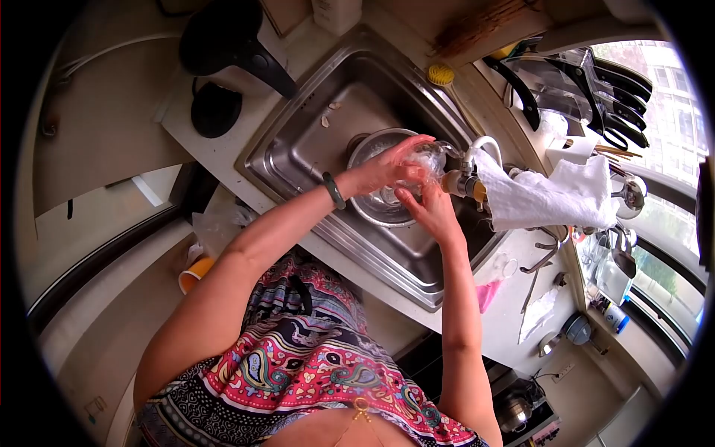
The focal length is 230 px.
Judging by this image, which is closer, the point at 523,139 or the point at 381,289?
the point at 523,139

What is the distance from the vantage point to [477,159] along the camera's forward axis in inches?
7.95

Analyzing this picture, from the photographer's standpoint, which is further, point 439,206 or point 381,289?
point 381,289

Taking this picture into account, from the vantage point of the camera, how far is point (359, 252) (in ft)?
1.787

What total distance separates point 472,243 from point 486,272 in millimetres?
120

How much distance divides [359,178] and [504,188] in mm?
220

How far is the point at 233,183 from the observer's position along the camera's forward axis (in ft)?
1.532

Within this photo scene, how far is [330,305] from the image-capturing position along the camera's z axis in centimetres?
51.6

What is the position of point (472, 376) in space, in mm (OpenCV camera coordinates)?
(169, 253, 264)

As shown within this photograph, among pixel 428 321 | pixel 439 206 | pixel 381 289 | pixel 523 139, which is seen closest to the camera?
pixel 439 206

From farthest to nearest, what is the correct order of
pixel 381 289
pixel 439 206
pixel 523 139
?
pixel 381 289 → pixel 523 139 → pixel 439 206

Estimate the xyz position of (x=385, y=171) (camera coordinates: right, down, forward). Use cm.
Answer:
(3.2, -6.6, 34.1)

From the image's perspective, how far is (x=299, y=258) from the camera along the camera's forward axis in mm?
698

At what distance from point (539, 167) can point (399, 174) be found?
0.425 metres

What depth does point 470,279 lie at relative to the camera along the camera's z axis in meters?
0.349

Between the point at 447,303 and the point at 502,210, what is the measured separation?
0.250 metres

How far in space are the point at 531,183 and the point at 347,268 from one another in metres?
0.450

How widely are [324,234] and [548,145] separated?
0.610 metres

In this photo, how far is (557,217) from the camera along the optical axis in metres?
0.153

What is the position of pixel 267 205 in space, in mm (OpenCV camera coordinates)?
(-221, -21, 486)

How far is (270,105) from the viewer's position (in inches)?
16.89

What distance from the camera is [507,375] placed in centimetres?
85.5

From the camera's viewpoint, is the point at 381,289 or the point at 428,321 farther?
the point at 428,321
